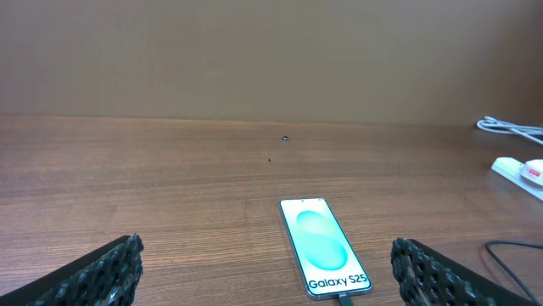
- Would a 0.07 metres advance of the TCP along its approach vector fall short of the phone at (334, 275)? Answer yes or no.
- yes
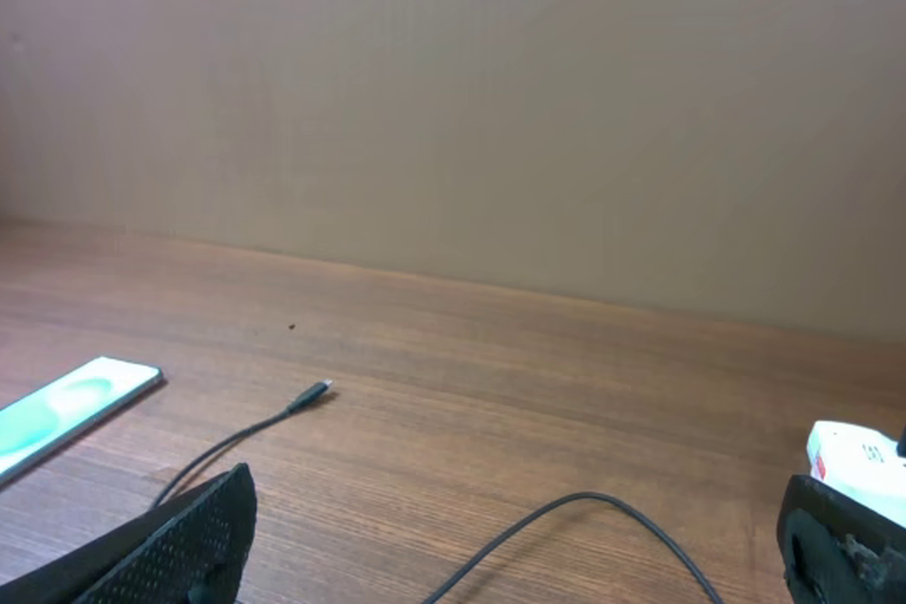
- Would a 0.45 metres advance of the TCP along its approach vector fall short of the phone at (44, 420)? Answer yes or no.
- no
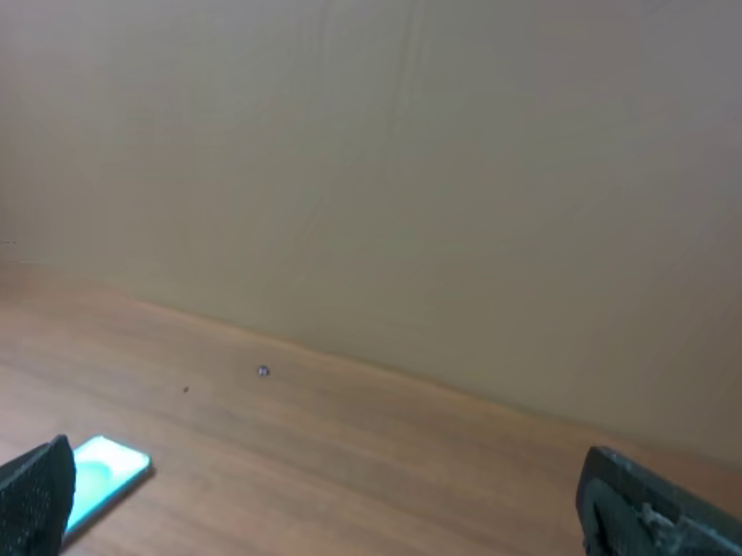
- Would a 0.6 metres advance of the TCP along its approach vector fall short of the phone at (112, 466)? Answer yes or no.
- no
